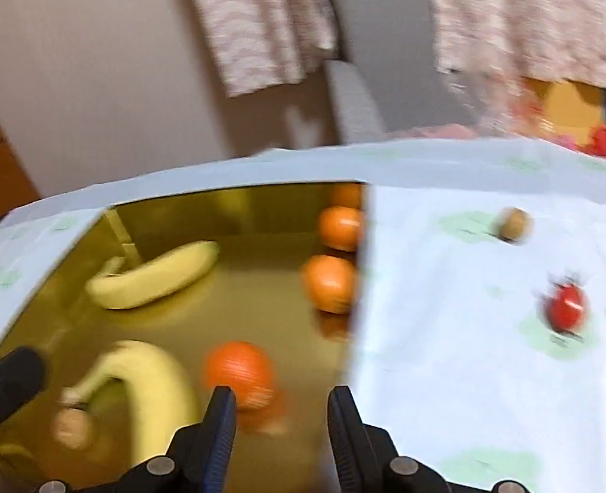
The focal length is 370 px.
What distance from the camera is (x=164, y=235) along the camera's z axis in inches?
14.23

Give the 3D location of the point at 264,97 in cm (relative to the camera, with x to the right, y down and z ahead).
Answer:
(-12.8, -52.6, 119.6)

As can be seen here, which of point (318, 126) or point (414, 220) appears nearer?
point (414, 220)

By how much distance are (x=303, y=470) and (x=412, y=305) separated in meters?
0.132

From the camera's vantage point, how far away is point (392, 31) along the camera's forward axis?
792mm

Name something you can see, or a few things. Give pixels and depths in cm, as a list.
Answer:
- pale tablecloth (497,419): 16.5 cm

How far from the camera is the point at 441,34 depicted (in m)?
0.768

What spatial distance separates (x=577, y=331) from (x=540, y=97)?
905 mm

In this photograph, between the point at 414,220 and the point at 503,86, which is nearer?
the point at 414,220

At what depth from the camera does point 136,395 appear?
186mm

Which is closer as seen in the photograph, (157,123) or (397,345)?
(397,345)

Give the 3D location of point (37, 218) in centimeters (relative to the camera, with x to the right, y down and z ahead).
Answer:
(-50.4, -7.3, 56.3)

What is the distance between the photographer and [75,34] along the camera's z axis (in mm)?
996

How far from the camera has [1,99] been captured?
1107 millimetres

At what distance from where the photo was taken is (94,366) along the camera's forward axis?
0.247 metres

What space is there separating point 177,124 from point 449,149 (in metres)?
1.129

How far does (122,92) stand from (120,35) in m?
0.232

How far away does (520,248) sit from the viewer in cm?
26.1
